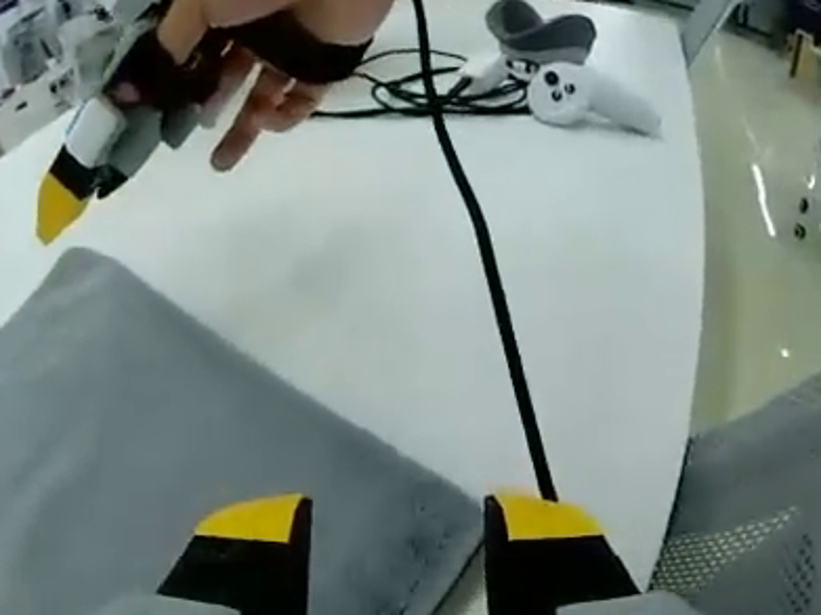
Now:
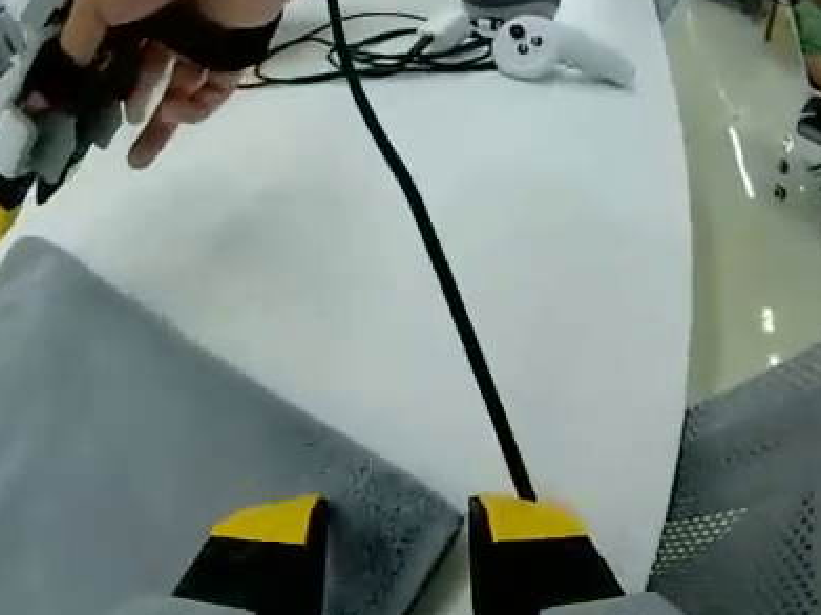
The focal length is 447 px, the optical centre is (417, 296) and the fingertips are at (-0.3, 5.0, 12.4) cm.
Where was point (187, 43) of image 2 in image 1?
[279, 52]
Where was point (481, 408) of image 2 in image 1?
[515, 420]
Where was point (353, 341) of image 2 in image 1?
[403, 361]
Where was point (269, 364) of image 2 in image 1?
[323, 383]
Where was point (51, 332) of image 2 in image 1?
[102, 338]
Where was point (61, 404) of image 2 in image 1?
[116, 407]
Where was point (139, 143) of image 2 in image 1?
[223, 146]
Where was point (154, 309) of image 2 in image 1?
[212, 325]
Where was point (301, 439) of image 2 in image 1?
[355, 447]
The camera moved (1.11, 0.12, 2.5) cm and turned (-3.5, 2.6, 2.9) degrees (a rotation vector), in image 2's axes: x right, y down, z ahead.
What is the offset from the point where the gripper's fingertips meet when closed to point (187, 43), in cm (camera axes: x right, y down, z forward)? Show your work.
Same point in image 1: (279, 52)
Lens distortion: too large to triangulate
Depth ≈ 15.7 cm
Right of the camera ≈ -10.3 cm
Down from the camera ≈ -11.4 cm
Offset = (right, down, depth) - fingertips = (-10.3, -11.4, 15.7) - (-0.3, 5.0, 12.4) = (-10.0, -16.4, 3.3) cm
Would closing now pinch that exact spot? no
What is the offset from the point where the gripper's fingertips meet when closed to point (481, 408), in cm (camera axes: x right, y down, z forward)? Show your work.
Same point in image 1: (515, 420)
Lens distortion: too large to triangulate
Depth ≈ 16.3 cm
Right of the camera = (x - centre x) × depth / focal length = (481 - 417) × 16.3 / 447 = 2.3 cm
Down from the camera = (y - centre y) × depth / focal length = (408 - 296) × 16.3 / 447 = 4.1 cm
Offset = (right, down, depth) - fingertips = (2.3, 4.1, 16.3) - (-0.3, 5.0, 12.4) = (2.6, -0.9, 3.9) cm
Would closing now pinch that exact spot? no
